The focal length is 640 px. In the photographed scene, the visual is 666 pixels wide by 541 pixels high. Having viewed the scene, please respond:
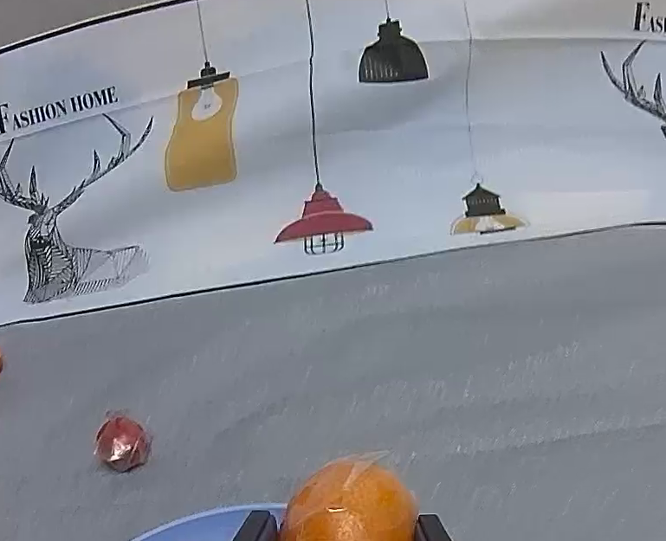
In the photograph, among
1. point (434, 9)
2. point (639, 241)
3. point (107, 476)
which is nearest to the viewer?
point (107, 476)

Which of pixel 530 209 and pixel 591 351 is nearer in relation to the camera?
pixel 591 351

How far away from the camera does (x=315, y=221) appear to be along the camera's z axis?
0.551m

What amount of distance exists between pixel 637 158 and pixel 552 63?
0.386ft

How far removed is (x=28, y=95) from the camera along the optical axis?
572mm

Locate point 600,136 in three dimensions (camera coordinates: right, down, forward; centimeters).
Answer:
(24.1, -13.0, 55.5)

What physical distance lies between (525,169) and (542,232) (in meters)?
0.081

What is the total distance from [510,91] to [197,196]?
28.4 centimetres

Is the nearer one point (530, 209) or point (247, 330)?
point (247, 330)

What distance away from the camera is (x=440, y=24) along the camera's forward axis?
0.532 meters

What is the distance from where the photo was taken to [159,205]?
555mm

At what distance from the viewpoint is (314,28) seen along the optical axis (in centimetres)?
55.0

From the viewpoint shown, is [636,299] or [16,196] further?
[16,196]

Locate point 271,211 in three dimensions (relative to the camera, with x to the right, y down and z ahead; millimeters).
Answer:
(-52, -51, 555)

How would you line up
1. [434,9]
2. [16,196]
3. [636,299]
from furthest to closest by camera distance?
[16,196]
[434,9]
[636,299]

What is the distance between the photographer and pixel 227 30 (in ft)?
1.837

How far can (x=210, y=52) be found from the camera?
0.565 meters

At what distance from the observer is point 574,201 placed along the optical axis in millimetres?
534

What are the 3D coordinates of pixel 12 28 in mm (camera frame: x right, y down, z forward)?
(-306, -247, 551)

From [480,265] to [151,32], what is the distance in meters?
0.362

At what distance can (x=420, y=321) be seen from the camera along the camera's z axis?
0.424 meters

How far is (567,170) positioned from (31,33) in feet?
1.685

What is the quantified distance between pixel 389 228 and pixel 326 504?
16.42 inches
